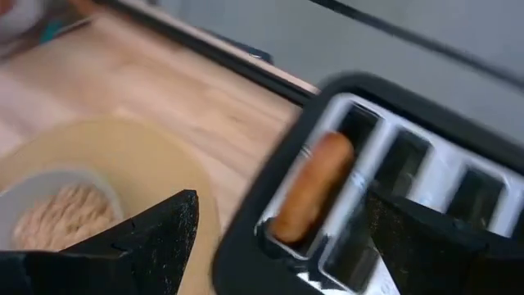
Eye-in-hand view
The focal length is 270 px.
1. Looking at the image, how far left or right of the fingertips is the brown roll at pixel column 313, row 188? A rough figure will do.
Centering the tool tip on the brown roll at pixel column 313, row 188 calls for a sideways translation of 3 cm to the right.
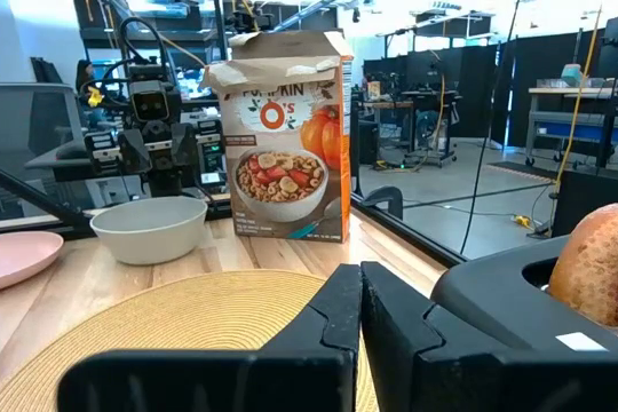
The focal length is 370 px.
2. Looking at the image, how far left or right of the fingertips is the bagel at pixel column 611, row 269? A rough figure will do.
Centering the tool tip on the bagel at pixel column 611, row 269 calls for a sideways translation of 12 cm to the right.
